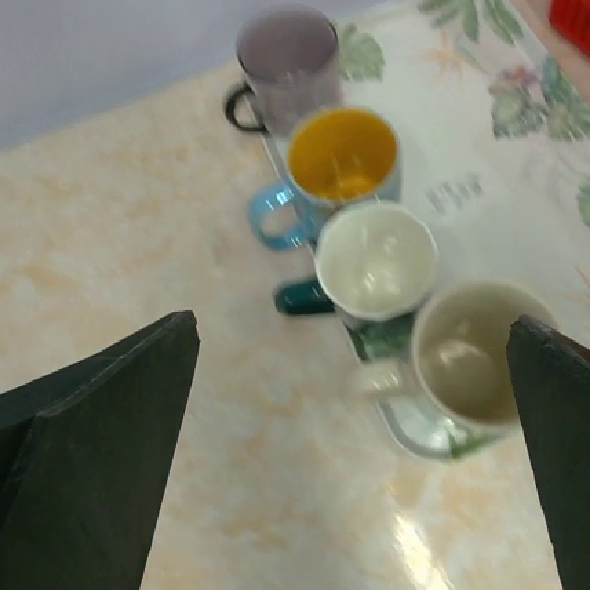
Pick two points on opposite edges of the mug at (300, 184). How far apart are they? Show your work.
True size ≈ 12.6 cm
Opposite edges: (246, 212), (396, 136)
Apparent size = √((396 - 246)² + (212 - 136)²) = 168 px
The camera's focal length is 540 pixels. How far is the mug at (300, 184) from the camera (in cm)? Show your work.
Distance from the camera = focal length × true size / apparent size = 540 × 12.6 / 168 = 40.5 cm
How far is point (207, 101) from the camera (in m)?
0.569
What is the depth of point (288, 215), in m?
0.510
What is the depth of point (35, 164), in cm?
54.6
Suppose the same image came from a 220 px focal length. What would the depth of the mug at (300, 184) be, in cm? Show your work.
Distance from the camera = focal length × true size / apparent size = 220 × 12.6 / 168 = 16.5 cm
